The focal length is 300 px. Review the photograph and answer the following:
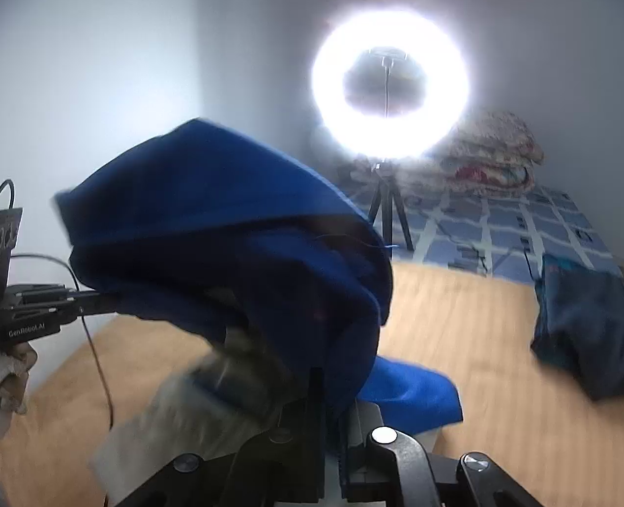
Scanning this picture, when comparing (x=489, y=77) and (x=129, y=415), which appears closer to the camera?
(x=129, y=415)

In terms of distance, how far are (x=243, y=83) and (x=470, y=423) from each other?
0.885 meters

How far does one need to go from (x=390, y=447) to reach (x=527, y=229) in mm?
860

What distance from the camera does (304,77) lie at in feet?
3.099

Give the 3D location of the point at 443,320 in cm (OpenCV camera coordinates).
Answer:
(18.5, 9.1, 38.9)

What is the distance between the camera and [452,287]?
0.459m

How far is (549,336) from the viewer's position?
27.1 cm

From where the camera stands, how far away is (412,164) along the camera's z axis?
99.8 centimetres

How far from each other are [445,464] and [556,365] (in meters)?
0.351

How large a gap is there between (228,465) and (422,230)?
0.722 meters

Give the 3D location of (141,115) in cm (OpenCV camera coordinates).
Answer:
(-35.4, -30.0, 51.8)

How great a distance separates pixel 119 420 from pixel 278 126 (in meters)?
0.867

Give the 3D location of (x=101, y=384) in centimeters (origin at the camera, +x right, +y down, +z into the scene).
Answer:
(-32.5, 18.8, 34.7)

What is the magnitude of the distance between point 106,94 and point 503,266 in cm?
87.5

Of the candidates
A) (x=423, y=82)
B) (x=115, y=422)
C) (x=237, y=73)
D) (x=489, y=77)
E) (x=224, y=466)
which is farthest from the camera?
(x=489, y=77)

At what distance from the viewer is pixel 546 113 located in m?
0.999

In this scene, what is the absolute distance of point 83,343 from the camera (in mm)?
431

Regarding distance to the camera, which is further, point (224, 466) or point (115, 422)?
point (115, 422)

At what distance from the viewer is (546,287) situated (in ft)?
1.099

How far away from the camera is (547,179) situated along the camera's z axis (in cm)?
114.2

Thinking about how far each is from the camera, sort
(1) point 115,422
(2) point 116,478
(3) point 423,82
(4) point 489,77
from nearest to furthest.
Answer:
1. (2) point 116,478
2. (1) point 115,422
3. (3) point 423,82
4. (4) point 489,77

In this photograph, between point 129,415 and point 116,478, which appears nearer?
point 116,478

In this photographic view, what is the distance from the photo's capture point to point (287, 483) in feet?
0.190
